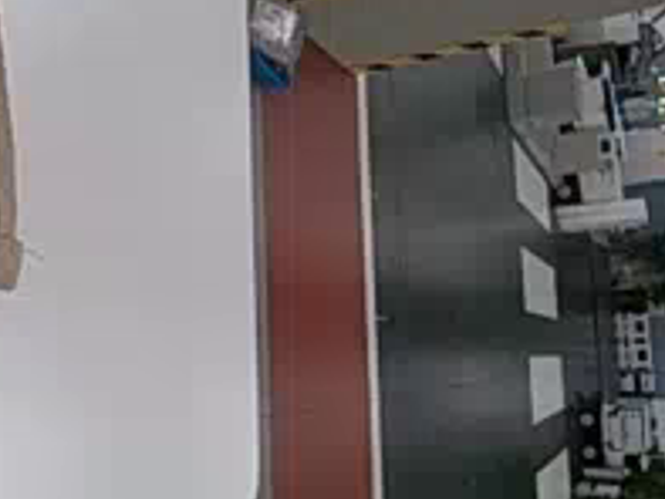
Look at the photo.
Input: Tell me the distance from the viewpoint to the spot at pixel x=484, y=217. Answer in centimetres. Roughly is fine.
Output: 525 centimetres.
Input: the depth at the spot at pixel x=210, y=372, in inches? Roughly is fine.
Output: 16 inches.
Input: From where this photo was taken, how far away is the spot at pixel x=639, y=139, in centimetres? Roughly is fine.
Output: 1324 centimetres.
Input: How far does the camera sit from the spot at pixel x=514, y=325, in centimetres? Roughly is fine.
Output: 592 centimetres.
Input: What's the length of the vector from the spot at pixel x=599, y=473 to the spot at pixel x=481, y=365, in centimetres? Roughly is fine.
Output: 454 centimetres.
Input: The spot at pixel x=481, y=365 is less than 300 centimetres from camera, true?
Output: No.
